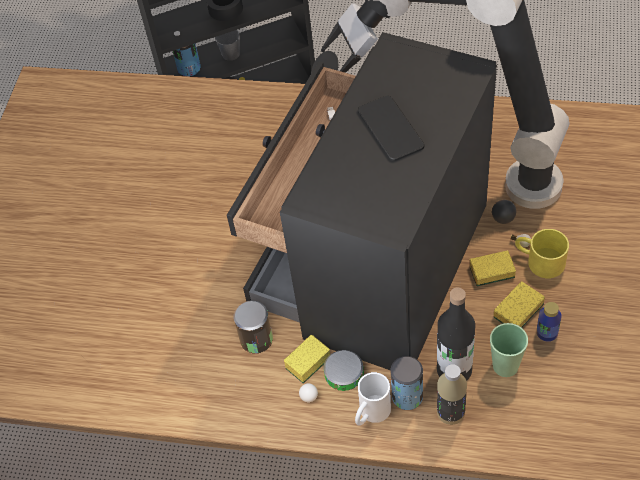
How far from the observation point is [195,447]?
3.18m

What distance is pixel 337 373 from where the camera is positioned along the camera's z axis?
7.679 feet

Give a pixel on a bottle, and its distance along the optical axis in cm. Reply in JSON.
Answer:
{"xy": [549, 322], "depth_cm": 232.6}

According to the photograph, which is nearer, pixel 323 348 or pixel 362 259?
pixel 362 259

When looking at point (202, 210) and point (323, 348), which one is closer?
point (323, 348)

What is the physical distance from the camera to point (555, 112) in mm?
2450

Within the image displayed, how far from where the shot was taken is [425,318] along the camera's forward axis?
7.639ft

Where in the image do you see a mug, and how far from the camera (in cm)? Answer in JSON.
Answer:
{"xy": [546, 252], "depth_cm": 251.3}

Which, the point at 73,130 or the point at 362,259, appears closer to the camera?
the point at 362,259

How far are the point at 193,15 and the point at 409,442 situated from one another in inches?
74.05

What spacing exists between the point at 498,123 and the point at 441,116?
2.073 ft

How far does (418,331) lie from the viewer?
90.55 inches

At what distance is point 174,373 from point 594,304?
93.7 centimetres

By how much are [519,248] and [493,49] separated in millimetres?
1665

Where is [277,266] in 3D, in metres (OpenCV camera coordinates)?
(-0.098, 0.061, 2.528)

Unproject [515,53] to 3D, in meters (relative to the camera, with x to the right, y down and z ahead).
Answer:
(0.400, -0.382, 2.253)

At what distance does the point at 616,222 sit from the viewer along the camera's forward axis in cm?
255.0

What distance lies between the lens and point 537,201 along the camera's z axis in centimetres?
256.4

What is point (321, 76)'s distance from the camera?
241.2 cm
